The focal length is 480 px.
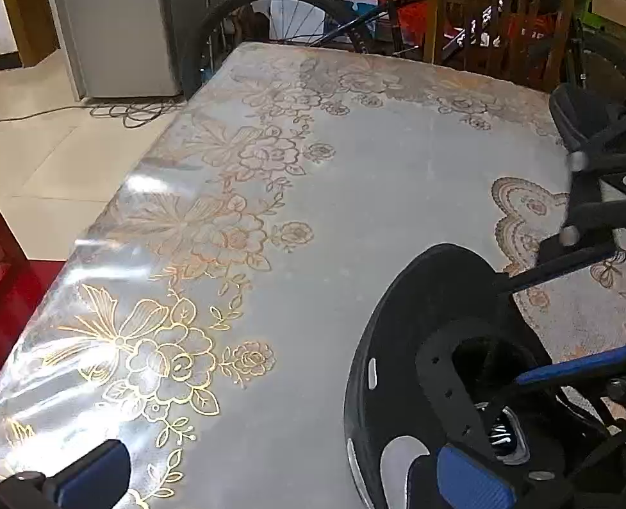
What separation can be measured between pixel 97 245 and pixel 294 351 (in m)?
0.183

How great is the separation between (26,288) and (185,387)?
26.35 inches

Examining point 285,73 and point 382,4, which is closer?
point 285,73

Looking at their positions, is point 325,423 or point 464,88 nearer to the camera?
point 325,423

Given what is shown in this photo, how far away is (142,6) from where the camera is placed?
1.651 meters

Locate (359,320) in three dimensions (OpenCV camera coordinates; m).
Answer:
(0.030, 0.043, 0.310)

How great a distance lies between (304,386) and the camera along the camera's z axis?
0.274 meters

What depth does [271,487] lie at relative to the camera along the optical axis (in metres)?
0.230

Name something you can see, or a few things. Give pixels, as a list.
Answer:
- white swoosh [400,461]

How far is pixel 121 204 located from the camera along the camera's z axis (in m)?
0.385

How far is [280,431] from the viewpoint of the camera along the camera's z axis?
0.254 m

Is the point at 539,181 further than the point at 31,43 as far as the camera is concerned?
No

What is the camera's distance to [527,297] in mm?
331

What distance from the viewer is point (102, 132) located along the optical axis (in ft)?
6.020

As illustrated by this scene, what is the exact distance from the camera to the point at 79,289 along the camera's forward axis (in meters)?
0.321

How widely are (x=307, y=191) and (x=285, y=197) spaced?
2.0 cm

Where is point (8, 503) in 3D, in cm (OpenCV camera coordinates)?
(-5.8, 4.5, 6.7)

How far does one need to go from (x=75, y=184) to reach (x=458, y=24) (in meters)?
1.404
